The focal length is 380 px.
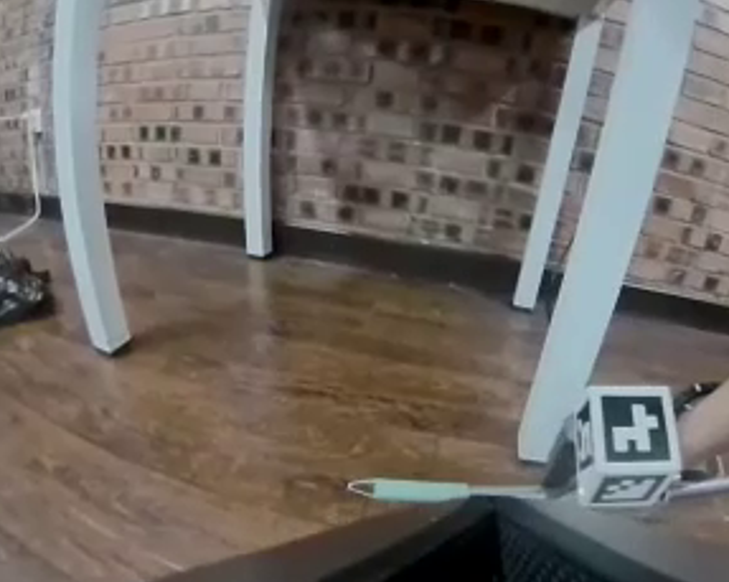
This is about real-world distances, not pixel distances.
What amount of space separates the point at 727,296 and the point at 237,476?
1.21 metres

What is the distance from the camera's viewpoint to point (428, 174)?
92.6 centimetres

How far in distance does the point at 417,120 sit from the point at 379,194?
207 millimetres

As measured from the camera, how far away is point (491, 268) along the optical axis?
0.96 metres

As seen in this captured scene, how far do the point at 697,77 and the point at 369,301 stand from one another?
955 millimetres

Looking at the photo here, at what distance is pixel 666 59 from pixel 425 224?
0.74 metres

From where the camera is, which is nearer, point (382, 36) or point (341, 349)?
point (341, 349)

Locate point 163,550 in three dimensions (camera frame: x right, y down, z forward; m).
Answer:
(-0.228, 0.262, 0.362)

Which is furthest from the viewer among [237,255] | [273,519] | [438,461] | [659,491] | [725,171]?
[237,255]

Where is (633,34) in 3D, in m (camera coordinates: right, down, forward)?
(0.221, -0.240, 0.251)

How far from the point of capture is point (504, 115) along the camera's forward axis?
0.81 m

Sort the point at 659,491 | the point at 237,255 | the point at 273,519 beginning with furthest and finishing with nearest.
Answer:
the point at 237,255
the point at 273,519
the point at 659,491

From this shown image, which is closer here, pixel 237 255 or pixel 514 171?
pixel 514 171

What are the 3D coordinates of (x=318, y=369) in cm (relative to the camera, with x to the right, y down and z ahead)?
(-7.9, 13.1, 65.7)

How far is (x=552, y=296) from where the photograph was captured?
0.92 meters

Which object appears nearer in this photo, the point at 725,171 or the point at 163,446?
the point at 163,446

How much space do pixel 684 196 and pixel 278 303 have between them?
101.2 cm

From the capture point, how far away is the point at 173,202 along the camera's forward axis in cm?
120.1

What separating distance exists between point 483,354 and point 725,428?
51.7 centimetres

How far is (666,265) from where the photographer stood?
0.79m

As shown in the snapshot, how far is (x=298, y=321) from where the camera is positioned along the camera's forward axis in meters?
0.80

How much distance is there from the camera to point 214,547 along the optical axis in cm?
36.9

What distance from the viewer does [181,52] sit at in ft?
3.34
